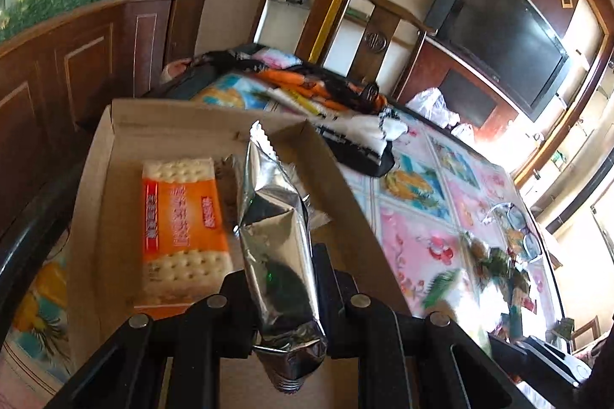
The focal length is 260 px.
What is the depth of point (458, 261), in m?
0.264
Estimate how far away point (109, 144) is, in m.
0.188
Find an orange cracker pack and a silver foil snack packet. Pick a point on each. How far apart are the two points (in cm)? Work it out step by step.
Orange cracker pack: at (187, 260), depth ≈ 14.3 cm
Silver foil snack packet: at (291, 346), depth ≈ 6.6 cm
Offset in the image plane ≈ 6.1 cm
Depth offset = 14.3 - 6.6 = 7.7 cm
Straight-line distance = sqrt(offset in the image plane^2 + depth offset^2) = sqrt(6.1^2 + 7.7^2) = 9.8 cm
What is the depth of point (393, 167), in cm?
35.7
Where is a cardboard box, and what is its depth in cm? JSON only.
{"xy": [135, 131], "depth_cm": 21.1}
